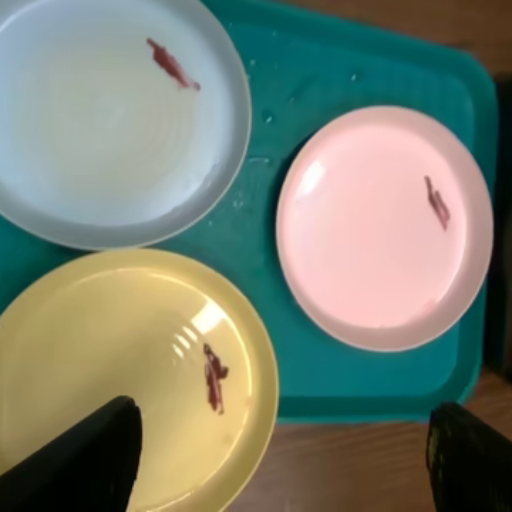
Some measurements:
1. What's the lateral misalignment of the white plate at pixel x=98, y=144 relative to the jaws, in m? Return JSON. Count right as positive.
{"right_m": -0.123}
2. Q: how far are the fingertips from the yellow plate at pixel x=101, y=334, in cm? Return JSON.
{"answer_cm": 23.8}
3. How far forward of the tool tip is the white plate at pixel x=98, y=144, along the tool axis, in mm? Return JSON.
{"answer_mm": 235}
